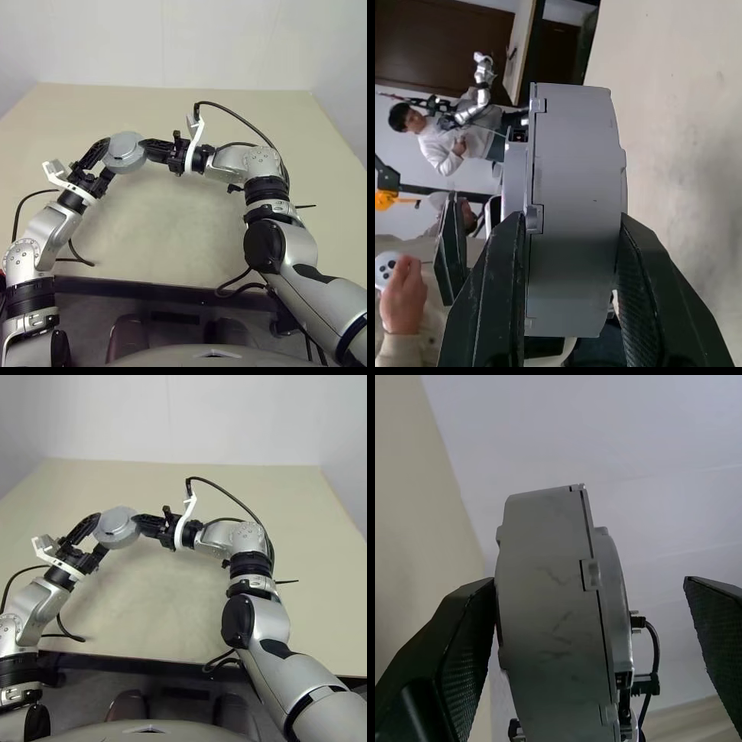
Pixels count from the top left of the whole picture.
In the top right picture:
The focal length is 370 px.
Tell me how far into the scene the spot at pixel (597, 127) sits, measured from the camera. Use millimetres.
105 millimetres
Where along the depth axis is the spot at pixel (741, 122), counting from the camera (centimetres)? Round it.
22 centimetres
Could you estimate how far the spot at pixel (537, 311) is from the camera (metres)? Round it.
0.10 metres
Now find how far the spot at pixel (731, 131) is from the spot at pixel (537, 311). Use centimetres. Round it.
18 centimetres
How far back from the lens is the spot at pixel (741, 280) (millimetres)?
214 millimetres
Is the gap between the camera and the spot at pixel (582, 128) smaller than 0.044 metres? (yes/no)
no
